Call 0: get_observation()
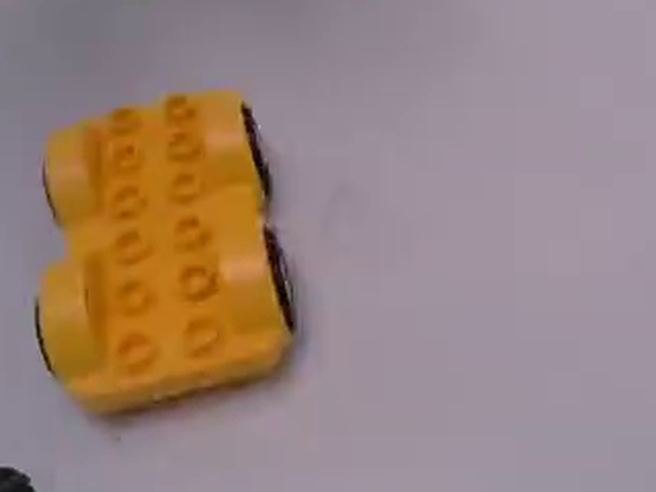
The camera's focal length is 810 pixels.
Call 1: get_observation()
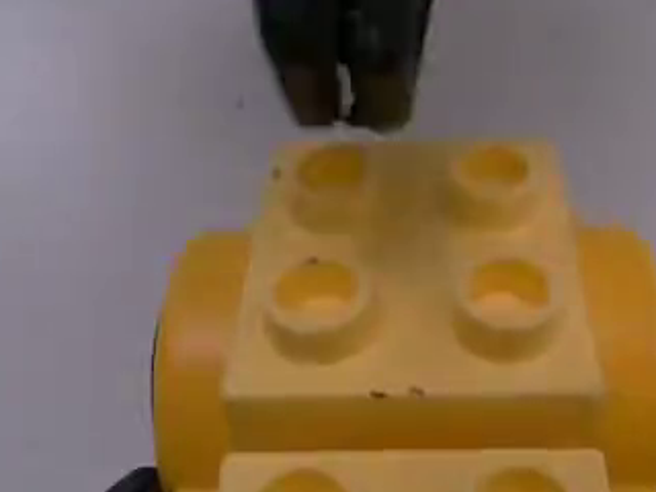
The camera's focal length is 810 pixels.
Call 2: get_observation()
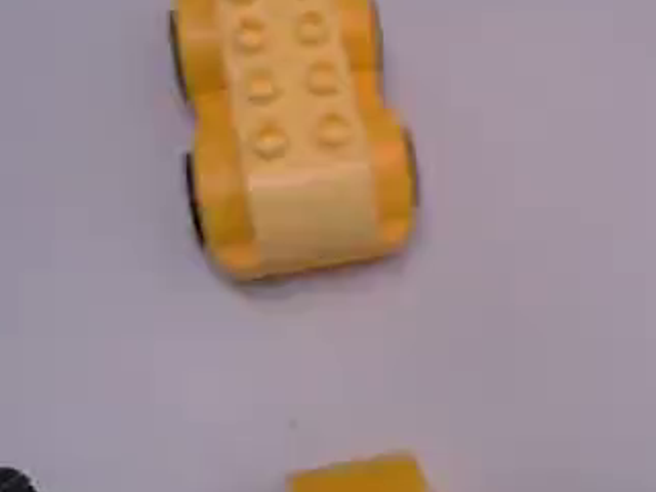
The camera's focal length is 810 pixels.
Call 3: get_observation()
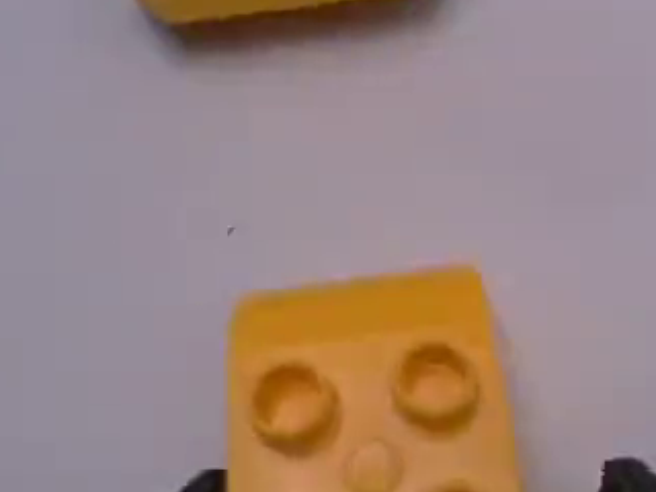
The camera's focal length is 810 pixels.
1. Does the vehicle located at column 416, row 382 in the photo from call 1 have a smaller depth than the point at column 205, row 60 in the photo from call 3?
Yes
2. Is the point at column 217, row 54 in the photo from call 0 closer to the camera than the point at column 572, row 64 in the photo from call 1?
No
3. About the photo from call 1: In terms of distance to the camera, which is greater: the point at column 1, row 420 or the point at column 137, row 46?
point at column 137, row 46
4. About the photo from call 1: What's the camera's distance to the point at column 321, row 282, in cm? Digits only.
8.0
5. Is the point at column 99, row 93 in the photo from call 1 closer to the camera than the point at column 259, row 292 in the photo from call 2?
Yes
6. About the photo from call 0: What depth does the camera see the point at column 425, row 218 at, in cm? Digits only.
23.4
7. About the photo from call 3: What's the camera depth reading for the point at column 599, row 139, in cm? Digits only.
13.1
